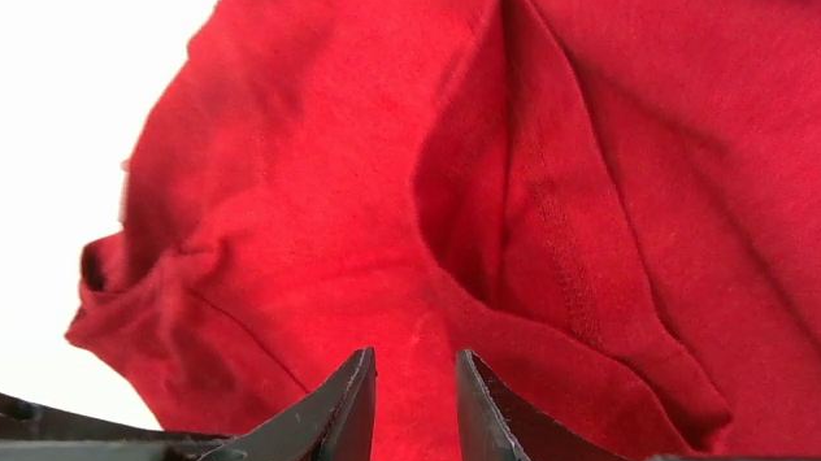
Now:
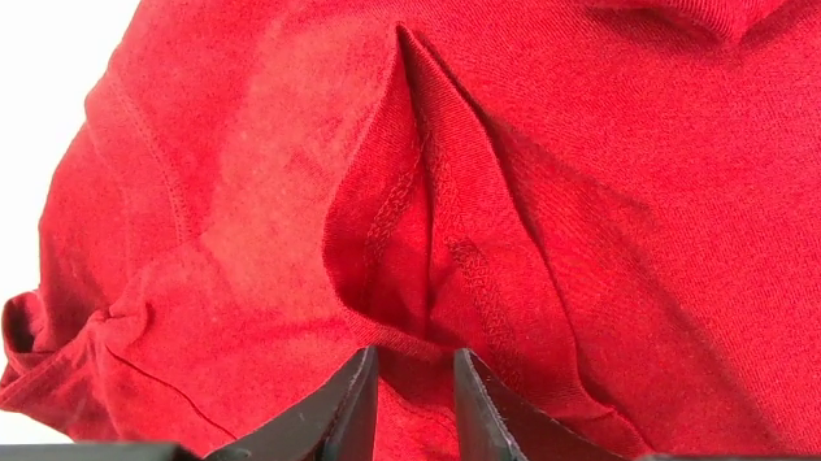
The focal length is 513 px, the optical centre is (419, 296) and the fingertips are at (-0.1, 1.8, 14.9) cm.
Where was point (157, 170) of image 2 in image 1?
[244, 112]
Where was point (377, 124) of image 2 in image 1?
[469, 68]
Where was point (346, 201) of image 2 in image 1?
[432, 145]
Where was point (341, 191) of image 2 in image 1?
[428, 136]
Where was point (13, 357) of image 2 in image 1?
[86, 295]
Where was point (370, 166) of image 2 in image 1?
[459, 110]
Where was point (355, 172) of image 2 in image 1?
[443, 116]
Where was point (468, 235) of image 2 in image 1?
[547, 174]
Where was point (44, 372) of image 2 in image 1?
[114, 309]
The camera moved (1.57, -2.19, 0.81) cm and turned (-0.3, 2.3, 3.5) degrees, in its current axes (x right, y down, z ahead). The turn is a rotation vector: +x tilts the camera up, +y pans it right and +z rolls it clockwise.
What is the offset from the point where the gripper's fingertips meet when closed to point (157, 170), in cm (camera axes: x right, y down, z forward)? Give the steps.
Match in image 1: (244, 112)
Lens distortion: small
Without the rotation = (244, 112) rotated by (0.3, -2.3, -3.5) degrees = (209, 118)
Shift in x = 209 - 157 = 52 px
Pixels from centre = 209 - 419 = -210 px
Depth = (focal length * move right - pixels from centre * move ahead) / shift = (513 * 1.57 - (-210) * 0.81) / 52 = (805.41 - (-170.1)) / 52 = 975.51 / 52 = 18.8 cm
Right of the camera = (x - centre x) * depth / focal length = (157 - 419) * 18.8 / 513 = -9.6 cm
Down from the camera = (y - centre y) * depth / focal length = (170 - 296) * 18.8 / 513 = -4.6 cm
Offset = (right, down, depth) - fingertips = (-9.6, -4.6, 18.8) - (-0.1, 1.8, 14.9) = (-9.5, -6.4, 3.9) cm
Would closing now pinch that exact spot? no
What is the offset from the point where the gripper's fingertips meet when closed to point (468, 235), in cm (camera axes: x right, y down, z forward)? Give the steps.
Match in image 1: (547, 174)
Lens distortion: small
Without the rotation = (547, 174) rotated by (0.3, -2.3, -3.5) degrees = (518, 165)
Shift in y = 165 - 235 = -70 px
Pixels from centre = 165 - 296 = -131 px
Depth = (focal length * move down - pixels from centre * move ahead) / shift = (513 * (-2.19) - (-131) * 0.81) / (-70) = (-1123.47 - (-106.11)) / (-70) = -1017.36 / (-70) = 14.5 cm
Right of the camera = (x - centre x) * depth / focal length = (468 - 419) * 14.5 / 513 = 1.4 cm
Down from the camera = (y - centre y) * depth / focal length = (235 - 296) * 14.5 / 513 = -1.7 cm
Offset = (right, down, depth) - fingertips = (1.4, -1.7, 14.5) - (-0.1, 1.8, 14.9) = (1.5, -3.5, -0.4) cm
Would closing now pinch that exact spot? no
